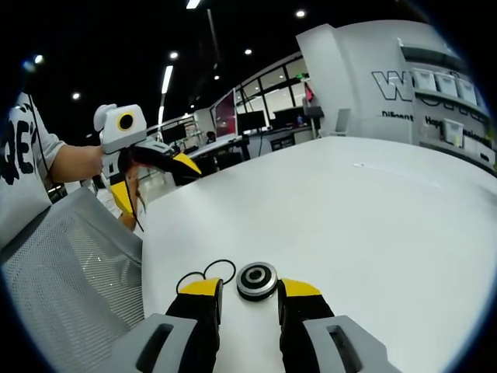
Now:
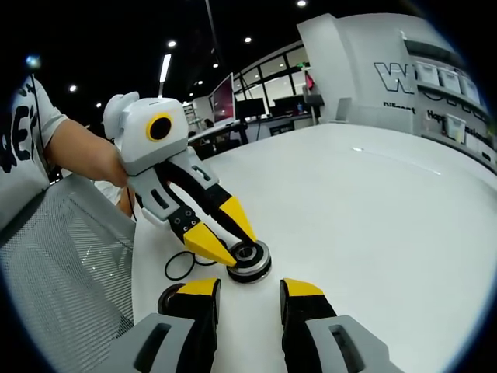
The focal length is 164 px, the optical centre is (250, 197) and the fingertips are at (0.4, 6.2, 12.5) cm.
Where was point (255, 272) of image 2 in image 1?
[263, 293]
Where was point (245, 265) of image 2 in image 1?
[254, 286]
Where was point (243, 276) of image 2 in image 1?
[252, 296]
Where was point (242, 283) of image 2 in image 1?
[251, 301]
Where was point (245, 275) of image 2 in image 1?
[254, 295]
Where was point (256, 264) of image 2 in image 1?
[264, 286]
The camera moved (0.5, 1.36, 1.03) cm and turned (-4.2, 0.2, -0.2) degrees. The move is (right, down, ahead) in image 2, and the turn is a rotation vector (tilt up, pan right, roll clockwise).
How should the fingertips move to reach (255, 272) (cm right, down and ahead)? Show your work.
Match in image 1: (263, 293)
Lens distortion: too large to triangulate
Depth by eye ~ 13.1 cm
Right of the camera ~ 0.4 cm
Down from the camera ~ 6.4 cm
Offset = (right, down, depth) - fingertips = (0.4, 6.4, 13.1) - (0.4, 6.2, 12.5) = (0.0, 0.2, 0.6) cm
Would the fingertips close on that exact spot? maybe
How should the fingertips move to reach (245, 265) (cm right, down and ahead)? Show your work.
Match in image 1: (254, 286)
Lens distortion: small
With the camera's turn undone = (254, 286) rotated by (4.2, -0.2, 0.2) degrees = (253, 271)
Parallax in x = 253 - 245 = 8 px, too small to triangulate
Depth by eye ~ 13.3 cm
Right of the camera ~ -0.5 cm
Down from the camera ~ 5.8 cm
Offset = (right, down, depth) - fingertips = (-0.5, 5.8, 13.3) - (0.4, 6.2, 12.5) = (-0.9, -0.4, 0.8) cm
Would the fingertips close on that exact spot? maybe
